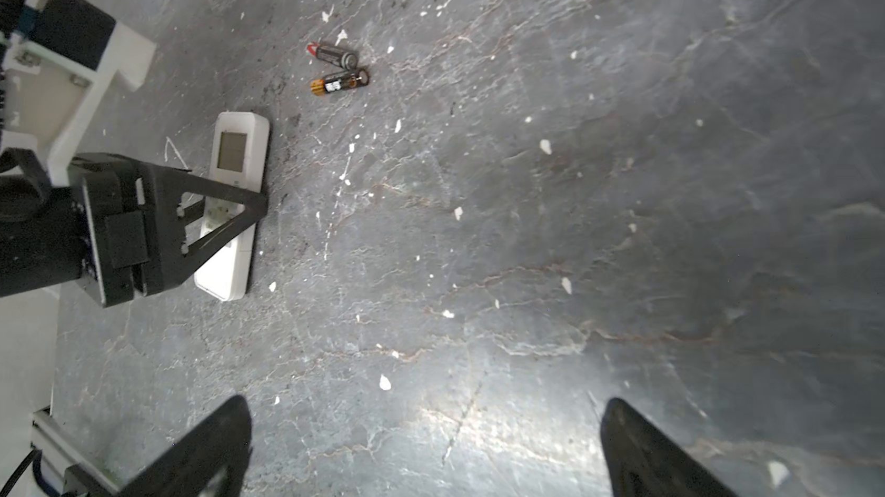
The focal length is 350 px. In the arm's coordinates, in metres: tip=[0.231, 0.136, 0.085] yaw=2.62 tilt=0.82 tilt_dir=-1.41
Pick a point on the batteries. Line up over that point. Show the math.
Batteries: pixel (339, 82)
Spot straight below the gripper: (519, 352)
Gap right in the image ≈ -0.105 m
Gap up in the image ≈ 0.142 m
Image right, in the arm's axes = (cos(yaw), sin(yaw)) = (cos(2.62), sin(2.62)) = (-0.867, 0.498)
Image up, in the arm's axes = (-sin(yaw), cos(yaw)) = (-0.498, -0.867)
Move = gap right · image right + gap up · image up = -0.105 · (-0.867, 0.498) + 0.142 · (-0.498, -0.867) = (0.020, -0.175) m
New position = tip + move = (0.231, 0.136) + (0.020, -0.175) = (0.251, -0.039) m
Distance to move = √(0.020² + (-0.175)²) = 0.176 m
Lined up before the move (within 0.02 m)? 0.176 ≥ 0.02, so no
